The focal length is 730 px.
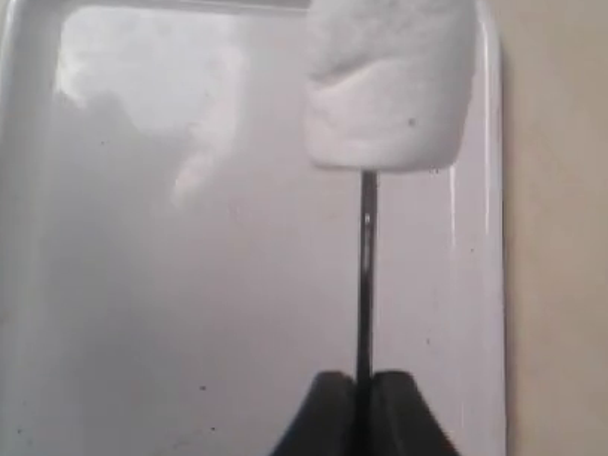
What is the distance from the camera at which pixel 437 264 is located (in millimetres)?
260

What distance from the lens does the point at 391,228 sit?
0.263m

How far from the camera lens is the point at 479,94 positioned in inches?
10.52

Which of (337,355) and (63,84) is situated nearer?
(337,355)

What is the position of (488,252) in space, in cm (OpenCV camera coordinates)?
(6.6, 0.9, 25.8)

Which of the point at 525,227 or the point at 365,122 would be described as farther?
the point at 525,227

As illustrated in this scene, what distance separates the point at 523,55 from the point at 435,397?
13.5cm

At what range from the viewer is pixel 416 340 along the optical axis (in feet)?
0.838

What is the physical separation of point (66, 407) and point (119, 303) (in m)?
0.038

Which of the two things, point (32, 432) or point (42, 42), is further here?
point (42, 42)

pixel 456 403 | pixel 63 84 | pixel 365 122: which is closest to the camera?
pixel 365 122

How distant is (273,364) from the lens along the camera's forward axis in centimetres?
25.6

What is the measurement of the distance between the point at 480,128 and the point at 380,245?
0.186 feet

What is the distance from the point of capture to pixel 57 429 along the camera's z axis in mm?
254

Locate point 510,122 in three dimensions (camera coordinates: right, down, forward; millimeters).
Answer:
(79, -40, 276)

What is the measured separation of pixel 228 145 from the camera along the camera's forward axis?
27.0 cm

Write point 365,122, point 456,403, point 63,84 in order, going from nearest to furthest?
point 365,122
point 456,403
point 63,84

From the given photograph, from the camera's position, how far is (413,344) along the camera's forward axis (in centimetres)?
25.5

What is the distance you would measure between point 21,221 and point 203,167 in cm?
6.4

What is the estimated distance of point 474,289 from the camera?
25.7 cm

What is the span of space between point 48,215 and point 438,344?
144 mm

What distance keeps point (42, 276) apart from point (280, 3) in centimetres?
13.0

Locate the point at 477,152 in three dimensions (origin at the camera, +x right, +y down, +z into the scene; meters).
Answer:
(0.064, -0.028, 0.265)
